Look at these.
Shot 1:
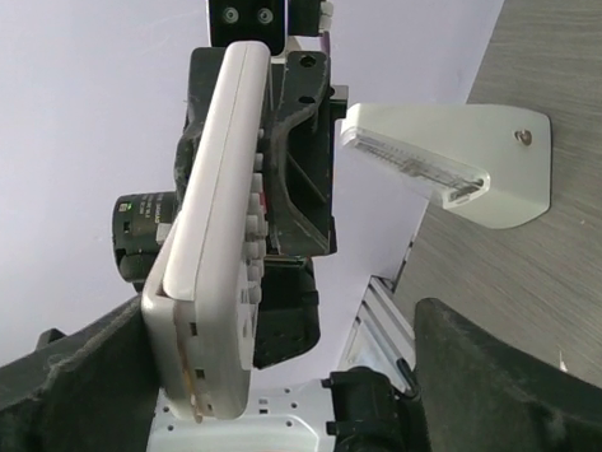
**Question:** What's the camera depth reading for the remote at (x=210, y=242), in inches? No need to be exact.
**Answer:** 5 inches

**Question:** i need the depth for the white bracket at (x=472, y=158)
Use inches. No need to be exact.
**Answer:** 20 inches

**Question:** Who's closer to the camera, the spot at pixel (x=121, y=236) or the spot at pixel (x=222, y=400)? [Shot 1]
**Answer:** the spot at pixel (x=222, y=400)

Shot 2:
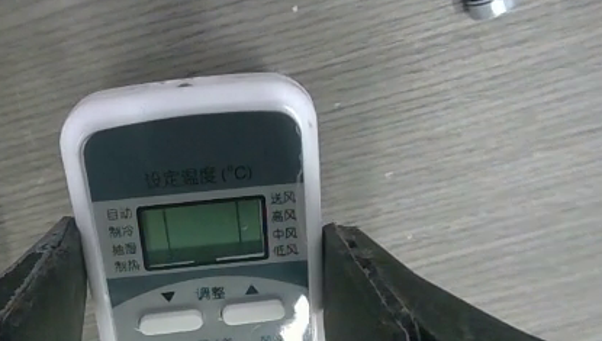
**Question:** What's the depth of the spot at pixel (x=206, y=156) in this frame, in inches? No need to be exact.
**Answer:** 5 inches

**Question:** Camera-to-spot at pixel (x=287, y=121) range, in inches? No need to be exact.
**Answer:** 5 inches

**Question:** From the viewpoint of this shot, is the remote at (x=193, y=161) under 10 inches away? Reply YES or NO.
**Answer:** YES

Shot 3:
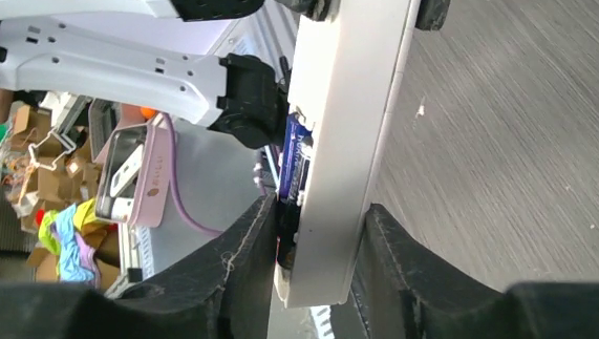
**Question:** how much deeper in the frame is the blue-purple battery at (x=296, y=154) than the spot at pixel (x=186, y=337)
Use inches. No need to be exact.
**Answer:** 3 inches

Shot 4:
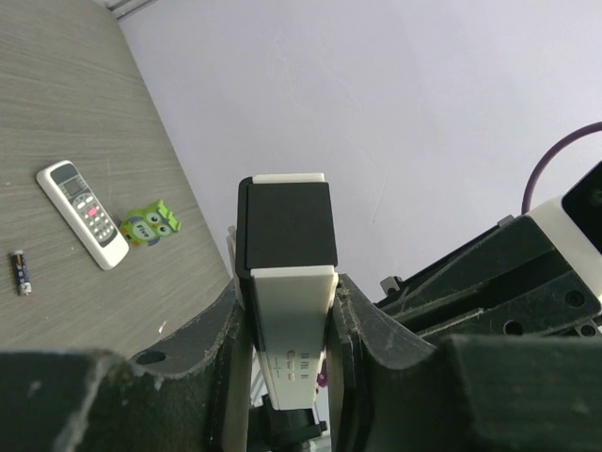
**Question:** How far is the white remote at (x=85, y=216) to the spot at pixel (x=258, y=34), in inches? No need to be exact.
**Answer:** 20 inches

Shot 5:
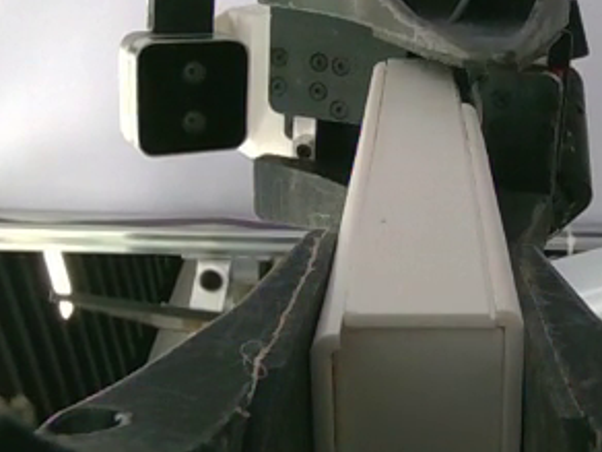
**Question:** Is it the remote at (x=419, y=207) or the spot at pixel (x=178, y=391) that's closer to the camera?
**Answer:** the spot at pixel (x=178, y=391)

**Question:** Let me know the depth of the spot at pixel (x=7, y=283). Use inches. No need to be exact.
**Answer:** 151 inches

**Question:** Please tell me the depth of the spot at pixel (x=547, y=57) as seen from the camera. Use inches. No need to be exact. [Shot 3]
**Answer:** 15 inches

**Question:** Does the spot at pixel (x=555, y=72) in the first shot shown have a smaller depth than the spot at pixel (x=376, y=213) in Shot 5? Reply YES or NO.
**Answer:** NO

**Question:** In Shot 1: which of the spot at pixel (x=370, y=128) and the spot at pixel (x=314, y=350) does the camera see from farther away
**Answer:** the spot at pixel (x=314, y=350)

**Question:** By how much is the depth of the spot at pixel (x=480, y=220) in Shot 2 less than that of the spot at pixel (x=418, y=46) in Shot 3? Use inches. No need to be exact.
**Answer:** 12 inches

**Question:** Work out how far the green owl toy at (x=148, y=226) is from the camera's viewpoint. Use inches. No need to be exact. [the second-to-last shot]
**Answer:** 22 inches

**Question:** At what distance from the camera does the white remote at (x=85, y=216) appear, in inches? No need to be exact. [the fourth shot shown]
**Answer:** 19 inches

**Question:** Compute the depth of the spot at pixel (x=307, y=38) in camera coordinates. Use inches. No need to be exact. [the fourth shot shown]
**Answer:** 31 inches

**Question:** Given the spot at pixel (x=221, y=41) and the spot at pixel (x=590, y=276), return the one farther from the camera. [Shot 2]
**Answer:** the spot at pixel (x=590, y=276)

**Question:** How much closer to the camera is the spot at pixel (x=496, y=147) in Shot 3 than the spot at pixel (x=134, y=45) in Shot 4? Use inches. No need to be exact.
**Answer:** 17 inches

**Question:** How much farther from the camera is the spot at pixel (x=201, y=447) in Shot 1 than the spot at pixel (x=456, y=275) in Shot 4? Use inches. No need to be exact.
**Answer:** 12 inches

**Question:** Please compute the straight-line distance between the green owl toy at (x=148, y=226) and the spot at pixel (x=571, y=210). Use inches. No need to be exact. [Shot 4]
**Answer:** 19 inches

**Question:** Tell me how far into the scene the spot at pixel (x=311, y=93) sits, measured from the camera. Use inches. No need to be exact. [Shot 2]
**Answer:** 6 inches

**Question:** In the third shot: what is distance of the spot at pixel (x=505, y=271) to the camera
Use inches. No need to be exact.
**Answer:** 15 inches

